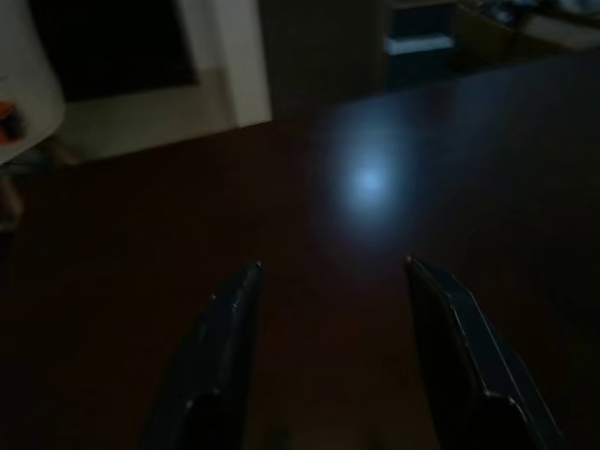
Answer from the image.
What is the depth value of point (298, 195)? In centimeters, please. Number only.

37

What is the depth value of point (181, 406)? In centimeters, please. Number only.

6

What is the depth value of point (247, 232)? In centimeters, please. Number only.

34

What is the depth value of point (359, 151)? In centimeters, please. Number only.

42

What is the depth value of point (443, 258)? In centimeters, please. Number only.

30

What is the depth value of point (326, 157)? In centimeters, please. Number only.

41

